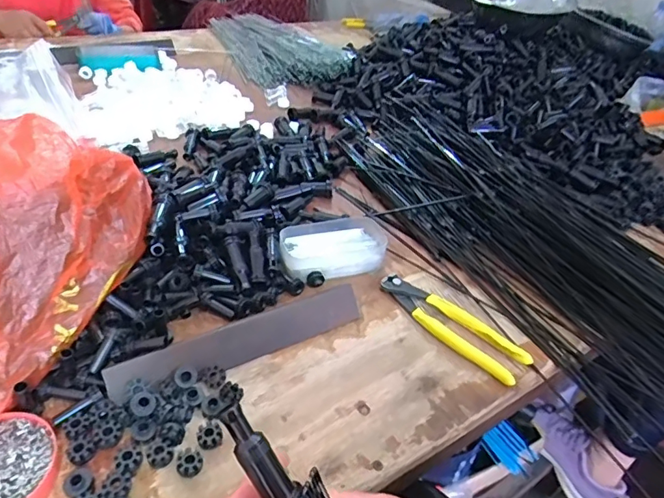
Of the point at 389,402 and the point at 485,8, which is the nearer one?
the point at 389,402

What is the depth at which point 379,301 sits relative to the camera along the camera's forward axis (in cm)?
52.6

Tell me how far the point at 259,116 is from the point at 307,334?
58.2cm

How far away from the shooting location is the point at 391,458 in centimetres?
38.2

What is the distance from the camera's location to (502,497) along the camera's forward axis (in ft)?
3.07

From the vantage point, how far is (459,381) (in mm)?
449

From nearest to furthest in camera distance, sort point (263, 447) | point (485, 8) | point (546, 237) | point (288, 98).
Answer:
point (263, 447) < point (546, 237) < point (288, 98) < point (485, 8)

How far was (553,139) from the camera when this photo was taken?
802 millimetres

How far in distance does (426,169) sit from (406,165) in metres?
0.04

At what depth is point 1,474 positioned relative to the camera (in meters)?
0.33

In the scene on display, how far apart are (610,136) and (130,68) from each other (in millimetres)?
913

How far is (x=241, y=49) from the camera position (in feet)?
3.81

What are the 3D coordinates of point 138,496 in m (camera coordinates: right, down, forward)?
(-0.138, 0.177, 0.341)

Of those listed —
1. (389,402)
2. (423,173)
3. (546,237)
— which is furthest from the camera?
(423,173)

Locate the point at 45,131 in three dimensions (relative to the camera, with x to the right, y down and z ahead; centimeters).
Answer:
(-25.9, -10.7, 43.2)

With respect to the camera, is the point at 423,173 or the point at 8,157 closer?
the point at 8,157

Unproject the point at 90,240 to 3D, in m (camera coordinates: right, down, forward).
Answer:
(-0.217, -0.007, 0.428)

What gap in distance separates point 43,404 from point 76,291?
0.09 metres

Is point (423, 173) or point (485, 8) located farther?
point (485, 8)

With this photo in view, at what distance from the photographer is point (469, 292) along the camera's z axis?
54.6 centimetres

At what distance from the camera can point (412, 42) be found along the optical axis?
112.3 cm

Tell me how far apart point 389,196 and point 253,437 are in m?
0.49

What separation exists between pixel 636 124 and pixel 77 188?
95.9 centimetres
